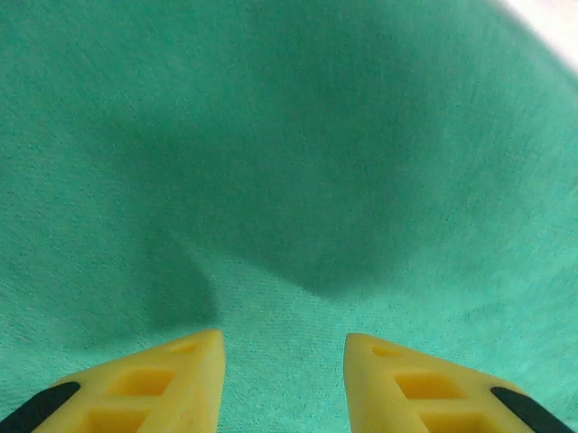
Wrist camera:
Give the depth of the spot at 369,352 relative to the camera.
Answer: In camera coordinates, the spot at 369,352 has a depth of 0.078 meters.
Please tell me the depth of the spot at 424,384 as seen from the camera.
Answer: The image puts the spot at 424,384 at a depth of 0.072 meters.
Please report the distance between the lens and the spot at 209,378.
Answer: From where the picture was taken, the spot at 209,378 is about 0.078 meters away.
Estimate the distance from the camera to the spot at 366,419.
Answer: The range from the camera to the spot at 366,419 is 0.073 meters.
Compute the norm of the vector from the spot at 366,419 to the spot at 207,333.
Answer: Measured in 3D, the distance from the spot at 366,419 to the spot at 207,333 is 0.041 meters.
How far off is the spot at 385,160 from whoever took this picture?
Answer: The distance from the camera to the spot at 385,160 is 0.113 meters.
